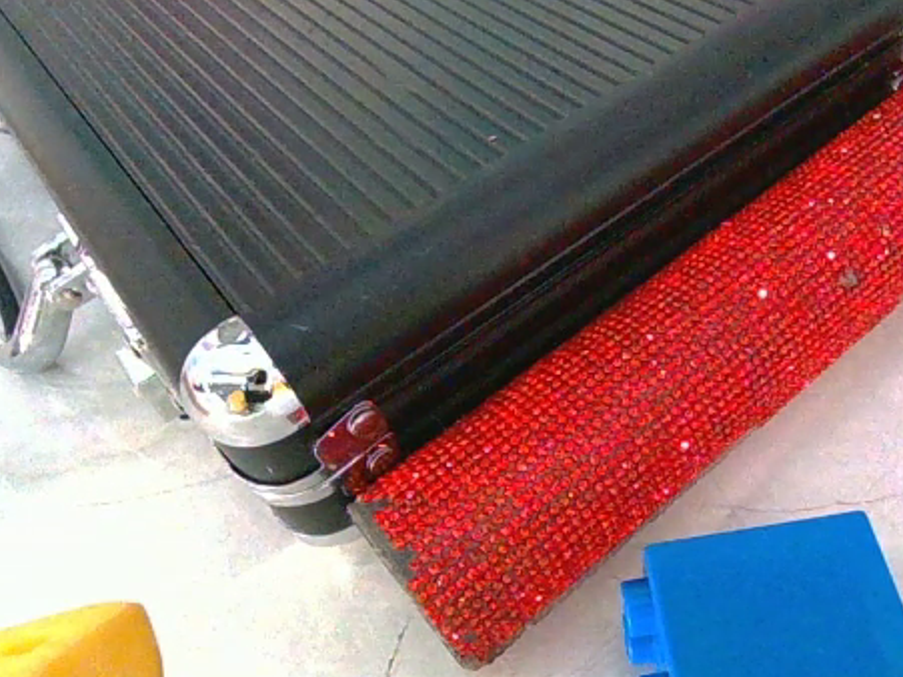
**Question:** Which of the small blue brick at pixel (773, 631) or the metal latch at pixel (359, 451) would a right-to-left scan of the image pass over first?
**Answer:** The small blue brick.

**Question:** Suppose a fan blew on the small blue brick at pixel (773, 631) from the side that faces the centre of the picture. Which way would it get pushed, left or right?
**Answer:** Right.

